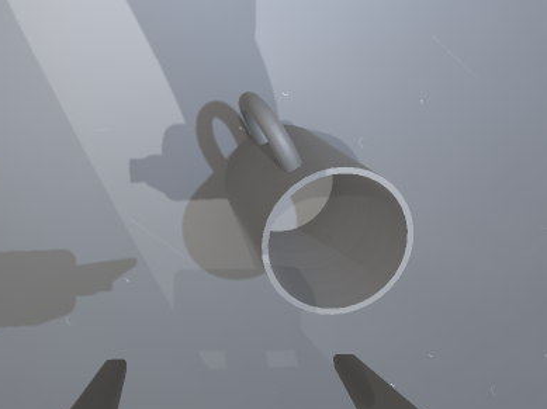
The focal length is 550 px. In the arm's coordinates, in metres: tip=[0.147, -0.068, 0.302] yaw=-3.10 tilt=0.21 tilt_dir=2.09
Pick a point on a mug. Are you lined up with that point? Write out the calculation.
Mug: pixel (322, 222)
Spot straight below the gripper: (173, 168)
Gap right in the picture ≈ 0.093 m
Gap up in the picture ≈ -0.036 m
Picture right, in the arm's axes = (cos(yaw), sin(yaw)) = (cos(-3.10), sin(-3.10)) = (-0.999, -0.042)
Picture up, in the arm's axes = (-sin(yaw), cos(yaw)) = (0.042, -0.999)
Move = gap right * picture right + gap up * picture up = 0.093 * (-0.999, -0.042) + (-0.036) * (0.042, -0.999) = (-0.094, 0.032) m
New position = tip + move = (0.147, -0.068) + (-0.094, 0.032) = (0.053, -0.036) m
Distance to move = sqrt((-0.094)^2 + 0.032^2) = 0.099 m
Lined up (within 0.02 m)? 0.099 >= 0.02, so no
